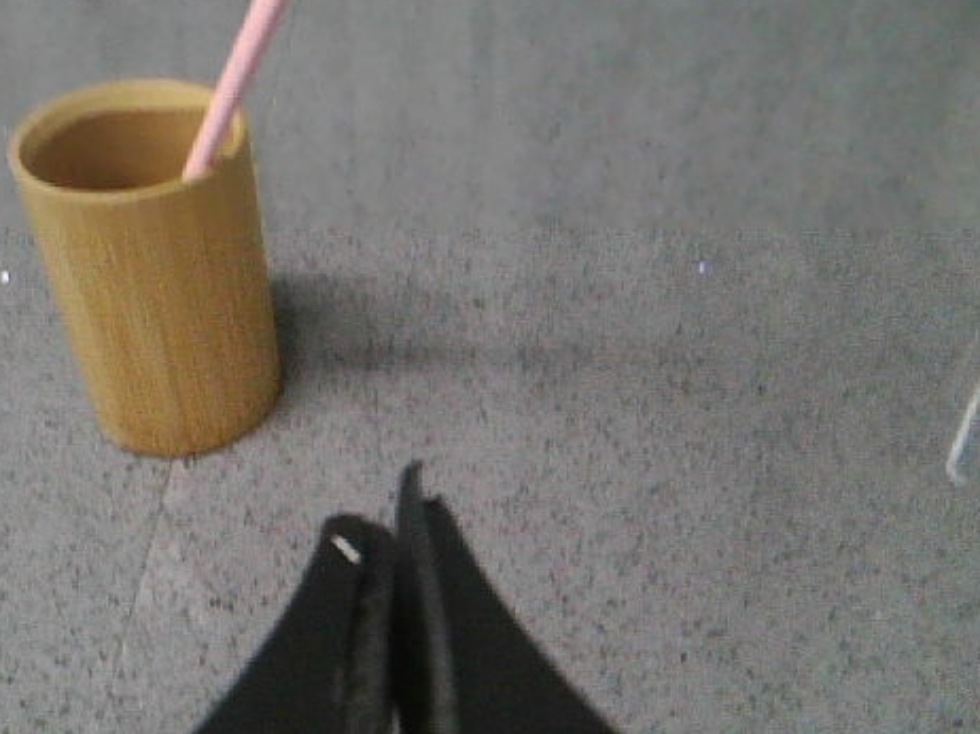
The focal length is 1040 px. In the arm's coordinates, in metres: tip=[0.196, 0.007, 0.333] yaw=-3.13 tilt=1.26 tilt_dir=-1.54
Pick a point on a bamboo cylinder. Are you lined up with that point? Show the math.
Bamboo cylinder: at (147, 264)
Where the gripper would land if it went straight down: below the image
Gap right in the image ≈ -0.090 m
Gap up in the image ≈ 0.213 m
Image right, in the arm's axes = (cos(yaw), sin(yaw)) = (cos(-3.13), sin(-3.13)) = (-1.000, -0.012)
Image up, in the arm's axes = (-sin(yaw), cos(yaw)) = (0.012, -1.000)
Move = gap right × image right + gap up × image up = -0.090 × (-1.000, -0.012) + 0.213 × (0.012, -1.000) = (0.093, -0.212) m
Target = tip + move = (0.196, 0.007) + (0.093, -0.212) = (0.289, -0.205) m
Length of the move = √(0.093² + (-0.212)²) = 0.232 m
Lined up (within 0.02 m)? 0.232 ≥ 0.02, so no
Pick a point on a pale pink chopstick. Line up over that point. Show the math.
Pale pink chopstick: at (240, 73)
Where the gripper would land if it went straight down: below the image
Gap right in the image ≈ -0.046 m
Gap up in the image ≈ 0.214 m
Image right, in the arm's axes = (cos(yaw), sin(yaw)) = (cos(-3.13), sin(-3.13)) = (-1.000, -0.012)
Image up, in the arm's axes = (-sin(yaw), cos(yaw)) = (0.012, -1.000)
Move = gap right × image right + gap up × image up = -0.046 × (-1.000, -0.012) + 0.214 × (0.012, -1.000) = (0.049, -0.213) m
Target = tip + move = (0.196, 0.007) + (0.049, -0.213) = (0.245, -0.206) m
Length of the move = √(0.049² + (-0.213)²) = 0.219 m
Lined up before the move (within 0.02 m)? 0.219 ≥ 0.02, so no
